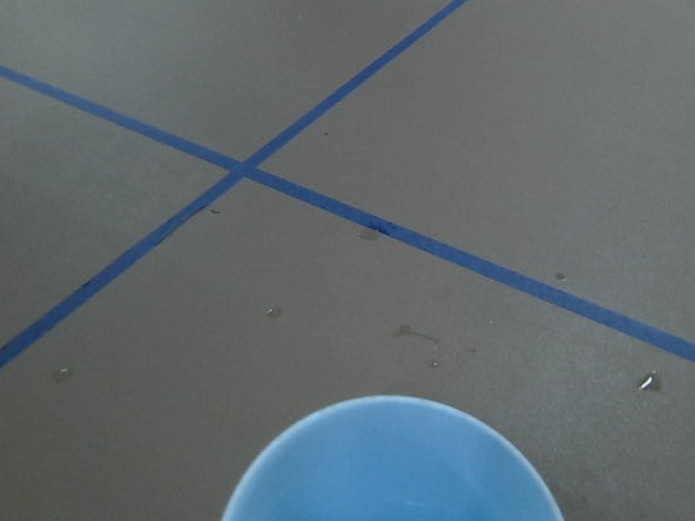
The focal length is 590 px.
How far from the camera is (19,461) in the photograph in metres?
0.230

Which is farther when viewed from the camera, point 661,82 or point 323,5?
point 323,5

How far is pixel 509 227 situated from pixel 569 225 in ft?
0.106

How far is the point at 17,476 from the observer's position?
0.226 metres

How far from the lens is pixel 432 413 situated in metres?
0.171

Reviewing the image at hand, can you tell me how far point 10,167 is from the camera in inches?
14.48

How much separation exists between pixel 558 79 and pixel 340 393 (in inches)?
11.72

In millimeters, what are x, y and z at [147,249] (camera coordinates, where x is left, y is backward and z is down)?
(105, -313, -6)

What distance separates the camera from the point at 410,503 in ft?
0.623

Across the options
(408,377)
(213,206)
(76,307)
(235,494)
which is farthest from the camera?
(213,206)

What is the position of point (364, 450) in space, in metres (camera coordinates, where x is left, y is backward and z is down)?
(-0.005, -0.180, 0.058)

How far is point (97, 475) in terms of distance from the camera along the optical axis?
225mm

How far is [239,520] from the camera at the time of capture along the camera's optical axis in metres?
0.158

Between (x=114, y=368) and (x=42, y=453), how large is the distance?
0.142 feet

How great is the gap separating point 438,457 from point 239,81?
335 mm

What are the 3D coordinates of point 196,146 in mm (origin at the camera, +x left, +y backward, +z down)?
(96, -378, -72)

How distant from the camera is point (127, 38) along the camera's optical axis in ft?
1.599

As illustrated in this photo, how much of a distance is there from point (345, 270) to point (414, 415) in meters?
0.131

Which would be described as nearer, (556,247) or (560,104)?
(556,247)

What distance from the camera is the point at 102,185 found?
0.352 meters

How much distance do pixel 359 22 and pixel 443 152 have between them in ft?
0.633

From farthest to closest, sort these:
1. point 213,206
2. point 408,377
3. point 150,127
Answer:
point 150,127 > point 213,206 > point 408,377

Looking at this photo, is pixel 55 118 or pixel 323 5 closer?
pixel 55 118
